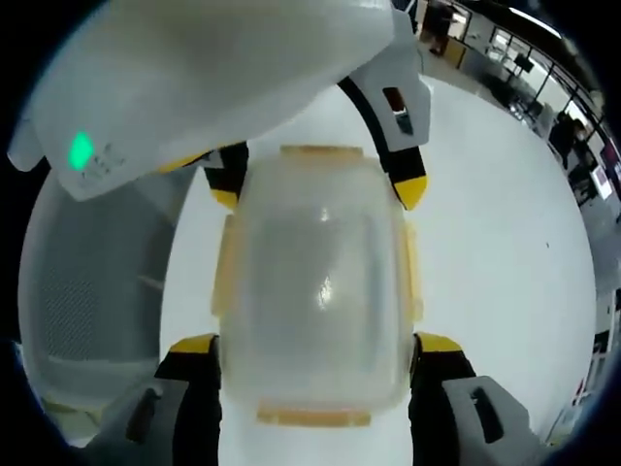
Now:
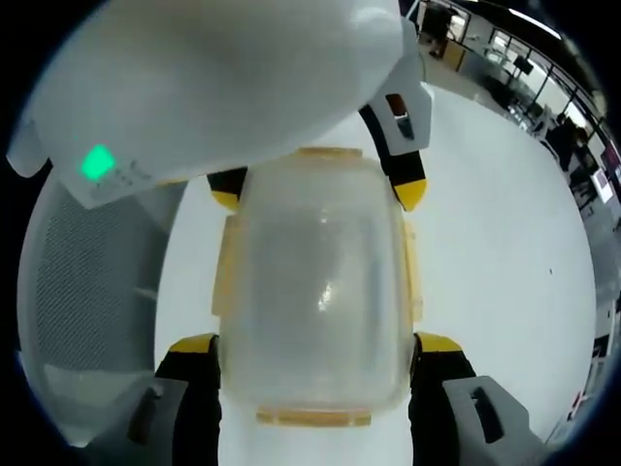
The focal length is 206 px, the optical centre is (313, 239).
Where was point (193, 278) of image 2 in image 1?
[211, 246]
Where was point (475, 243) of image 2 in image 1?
[476, 219]
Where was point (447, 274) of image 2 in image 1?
[452, 243]
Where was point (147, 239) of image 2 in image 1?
[154, 231]
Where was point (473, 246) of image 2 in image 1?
[474, 221]
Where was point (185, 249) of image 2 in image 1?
[204, 220]
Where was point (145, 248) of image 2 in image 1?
[151, 240]
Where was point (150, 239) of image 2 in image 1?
[157, 231]
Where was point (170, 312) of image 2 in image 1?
[184, 280]
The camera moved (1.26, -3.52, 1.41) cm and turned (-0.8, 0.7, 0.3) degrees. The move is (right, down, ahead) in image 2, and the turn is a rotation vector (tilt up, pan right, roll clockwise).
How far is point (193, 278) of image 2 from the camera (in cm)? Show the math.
Same point in image 1: (211, 246)
Lens distortion: too large to triangulate
Estimated depth: about 18.3 cm
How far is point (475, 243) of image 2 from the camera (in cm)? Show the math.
Same point in image 1: (476, 219)
Lens distortion: too large to triangulate
Estimated depth: about 19.4 cm
